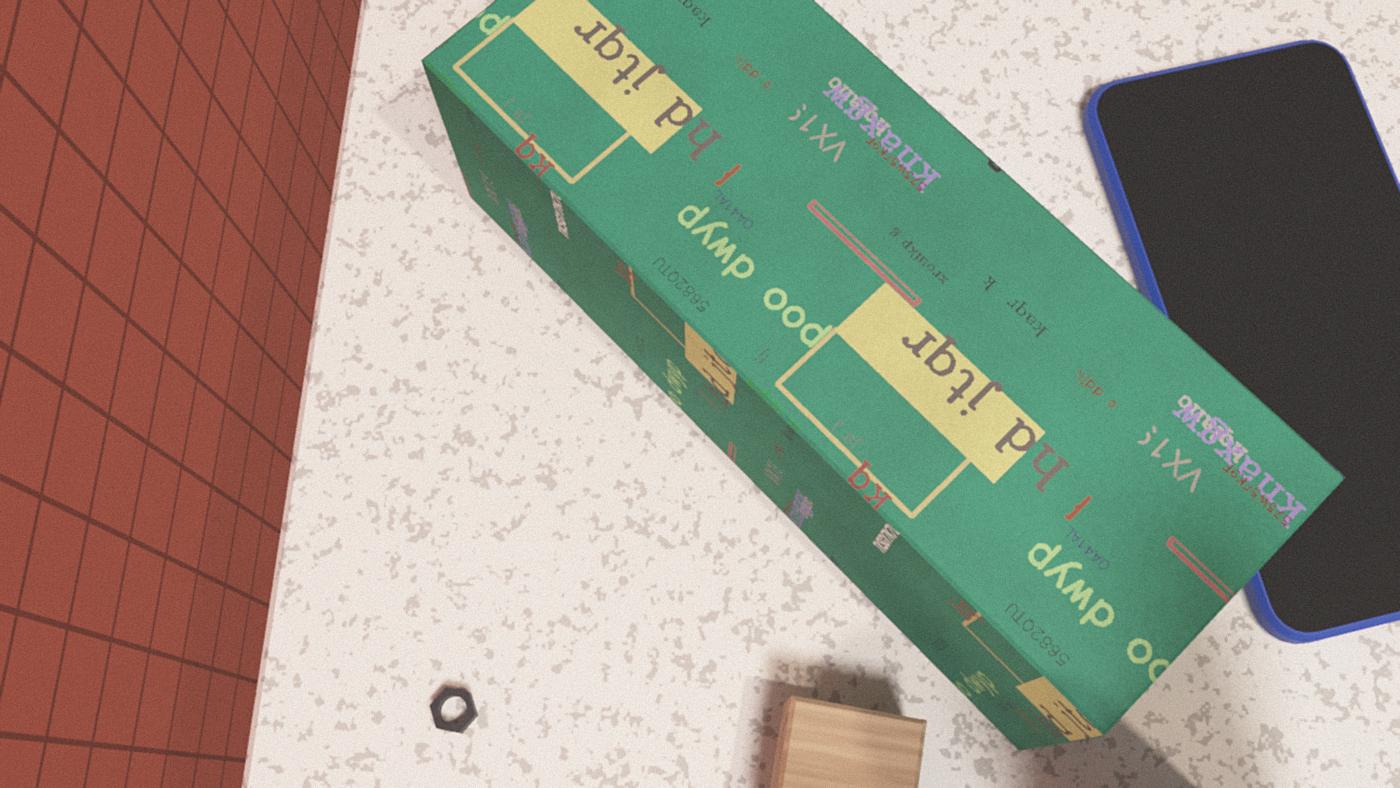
The camera sees the box at (883, 338) at a depth of 28.1 cm.
The camera is separated from the phone at (1279, 288) by 35.3 cm.
Along the camera's viewing axis, the nut at (440, 703) is 32.6 cm out.
Measured from the camera, the farther of the spot at (1250, 174) and the spot at (1266, 530) is the spot at (1250, 174).
The spot at (740, 297) is at a depth of 28.4 cm.
The spot at (824, 435) lies at roughly 27.6 cm from the camera.
